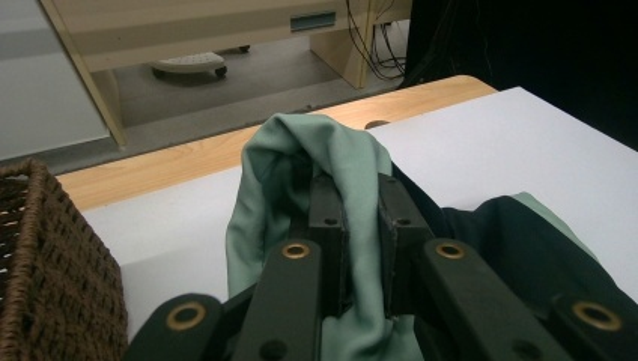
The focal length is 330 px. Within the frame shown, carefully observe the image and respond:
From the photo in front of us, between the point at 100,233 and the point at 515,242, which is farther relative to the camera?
the point at 100,233

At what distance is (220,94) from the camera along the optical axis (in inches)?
65.14

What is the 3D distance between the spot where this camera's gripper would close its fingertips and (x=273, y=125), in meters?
0.036

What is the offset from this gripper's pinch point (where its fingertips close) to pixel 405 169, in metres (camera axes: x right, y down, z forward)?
(0.089, -0.020, 0.261)

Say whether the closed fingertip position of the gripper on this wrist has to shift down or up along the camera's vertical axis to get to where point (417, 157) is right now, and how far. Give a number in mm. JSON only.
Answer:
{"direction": "up", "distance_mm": 35}

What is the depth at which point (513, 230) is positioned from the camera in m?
0.236

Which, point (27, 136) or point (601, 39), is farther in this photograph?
point (27, 136)

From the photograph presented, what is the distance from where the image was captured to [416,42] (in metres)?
1.421

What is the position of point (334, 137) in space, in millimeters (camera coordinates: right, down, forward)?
(5, -14, 104)

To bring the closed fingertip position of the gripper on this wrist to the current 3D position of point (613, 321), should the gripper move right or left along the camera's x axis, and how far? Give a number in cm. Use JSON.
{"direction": "right", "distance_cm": 3.9}

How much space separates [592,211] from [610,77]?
0.681m

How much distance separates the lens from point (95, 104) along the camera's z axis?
1213mm

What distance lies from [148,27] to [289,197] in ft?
4.267

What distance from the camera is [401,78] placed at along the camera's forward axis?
179.5 centimetres

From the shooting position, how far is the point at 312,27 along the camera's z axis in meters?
1.420

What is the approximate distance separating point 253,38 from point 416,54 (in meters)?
0.709

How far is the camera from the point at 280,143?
109mm

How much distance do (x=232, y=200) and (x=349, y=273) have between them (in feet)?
0.883

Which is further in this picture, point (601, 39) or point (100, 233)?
point (601, 39)

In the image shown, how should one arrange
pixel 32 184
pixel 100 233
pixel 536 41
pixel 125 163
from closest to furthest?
1. pixel 32 184
2. pixel 100 233
3. pixel 125 163
4. pixel 536 41

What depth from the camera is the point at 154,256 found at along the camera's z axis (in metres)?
0.287

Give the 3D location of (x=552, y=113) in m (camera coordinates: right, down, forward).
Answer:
(0.337, -0.097, 0.468)

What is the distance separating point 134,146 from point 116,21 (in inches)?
18.88

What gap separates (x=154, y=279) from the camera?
0.271m

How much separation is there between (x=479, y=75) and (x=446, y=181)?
99.1cm

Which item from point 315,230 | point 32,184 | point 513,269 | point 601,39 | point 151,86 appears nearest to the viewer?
point 315,230

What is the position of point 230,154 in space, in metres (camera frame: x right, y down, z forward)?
(-0.114, -0.034, 0.419)
